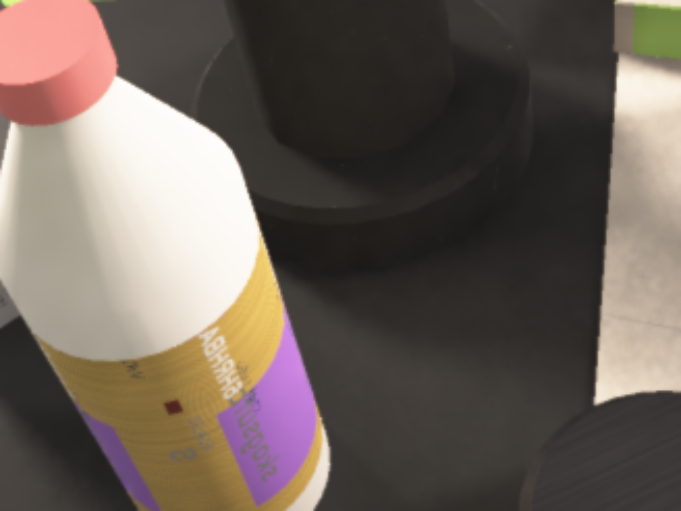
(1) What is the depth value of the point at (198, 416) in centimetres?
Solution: That's 34.2 centimetres.
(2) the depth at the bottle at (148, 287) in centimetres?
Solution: Depth: 30.1 centimetres.
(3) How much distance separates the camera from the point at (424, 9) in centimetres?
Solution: Roughly 42.9 centimetres from the viewpoint.
